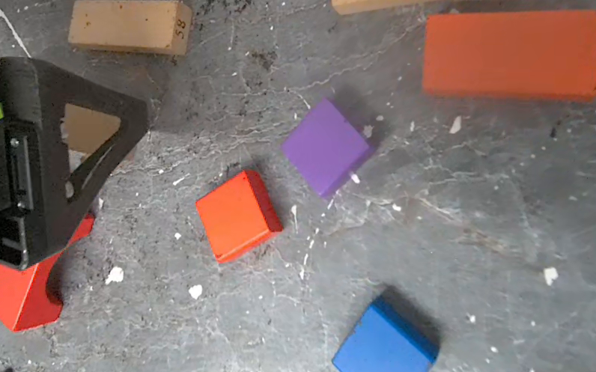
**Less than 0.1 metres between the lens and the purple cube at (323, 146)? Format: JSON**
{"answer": false}

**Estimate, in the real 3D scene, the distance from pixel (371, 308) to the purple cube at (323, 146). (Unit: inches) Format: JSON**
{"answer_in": 2.5}

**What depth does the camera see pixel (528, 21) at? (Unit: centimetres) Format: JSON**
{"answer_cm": 18.9}

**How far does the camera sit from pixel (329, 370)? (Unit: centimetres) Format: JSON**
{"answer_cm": 23.2}

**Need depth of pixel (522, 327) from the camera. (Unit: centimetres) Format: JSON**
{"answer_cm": 20.4}

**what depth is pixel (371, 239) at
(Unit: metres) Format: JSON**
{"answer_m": 0.225}

